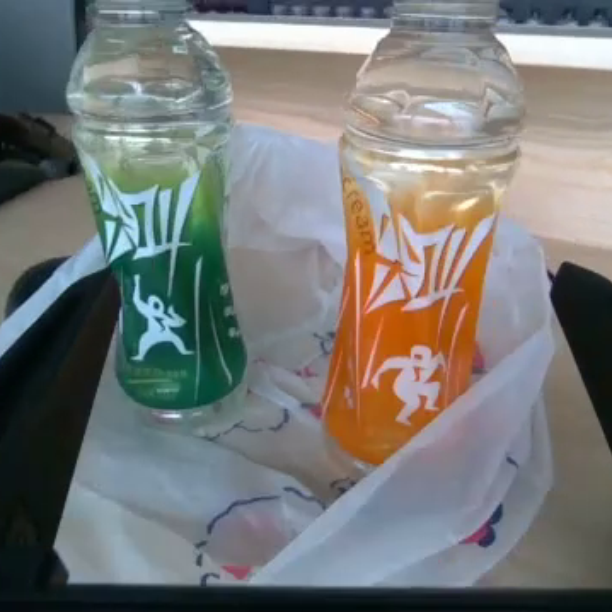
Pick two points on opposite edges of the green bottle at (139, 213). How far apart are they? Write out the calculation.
Actual size ≈ 5.6 cm
Edge pixels: (93, 216), (223, 208)
Size in pixels = √((223 - 93)² + (216 - 208)²) = 130 px
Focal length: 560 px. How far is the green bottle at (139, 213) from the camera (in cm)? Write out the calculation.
Distance = focal length × actual size / size in pixels = 560 × 5.6 / 130 = 24.1 cm
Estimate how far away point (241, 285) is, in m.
0.43
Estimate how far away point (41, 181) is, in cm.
69.9
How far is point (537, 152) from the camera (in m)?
0.54
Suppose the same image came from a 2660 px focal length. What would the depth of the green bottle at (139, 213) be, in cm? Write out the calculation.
Distance = focal length × actual size / size in pixels = 2660 × 5.6 / 130 = 114.6 cm
